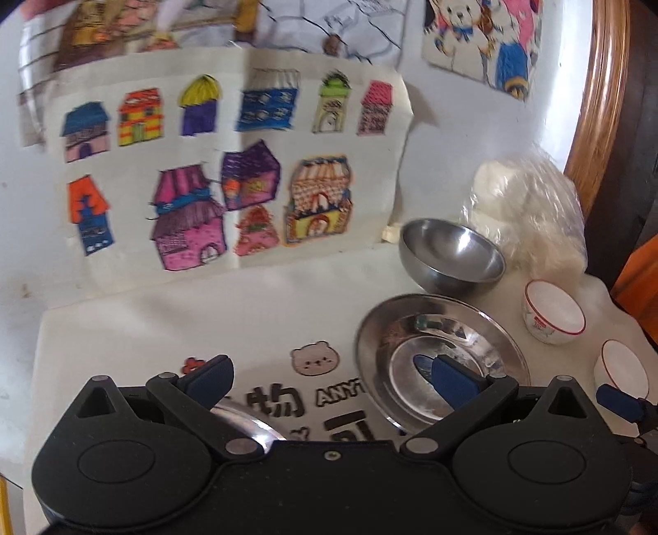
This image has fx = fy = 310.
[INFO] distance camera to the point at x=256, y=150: 0.264 m
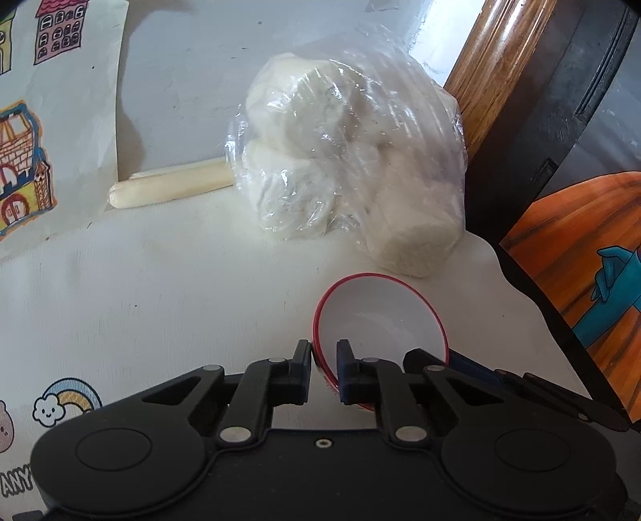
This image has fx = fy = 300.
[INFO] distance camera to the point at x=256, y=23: 0.175 m
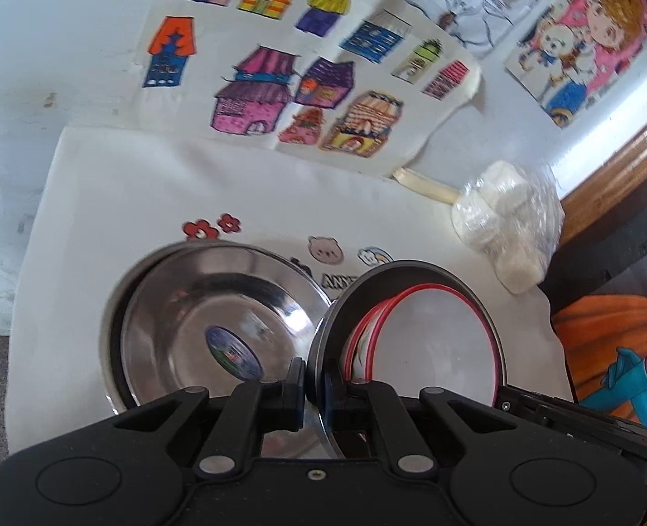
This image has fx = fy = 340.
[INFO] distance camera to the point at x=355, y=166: 0.440 m
